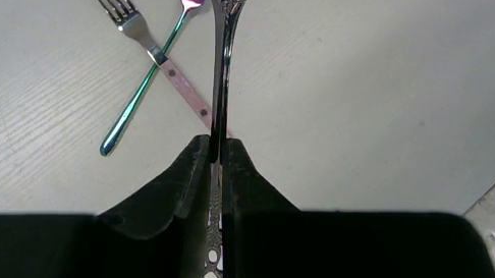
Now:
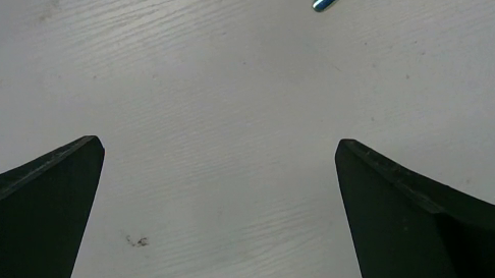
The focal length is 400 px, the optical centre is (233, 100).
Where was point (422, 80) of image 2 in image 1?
hidden
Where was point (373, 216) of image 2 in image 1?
on the gripper
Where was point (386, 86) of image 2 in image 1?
hidden
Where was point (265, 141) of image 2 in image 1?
hidden
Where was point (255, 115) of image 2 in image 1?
hidden
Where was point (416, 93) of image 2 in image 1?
hidden
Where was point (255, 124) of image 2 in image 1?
hidden
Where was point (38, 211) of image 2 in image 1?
on the gripper
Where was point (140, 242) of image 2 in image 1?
out of view
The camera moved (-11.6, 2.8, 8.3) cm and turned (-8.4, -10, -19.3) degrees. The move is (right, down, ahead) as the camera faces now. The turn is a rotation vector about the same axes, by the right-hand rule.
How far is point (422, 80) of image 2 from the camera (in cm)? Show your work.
In image 1: hidden, so can't triangulate
Estimated depth ≈ 28.5 cm
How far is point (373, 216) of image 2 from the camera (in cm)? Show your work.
In image 1: it moves with the camera, so can't triangulate
Estimated depth ≈ 11.2 cm
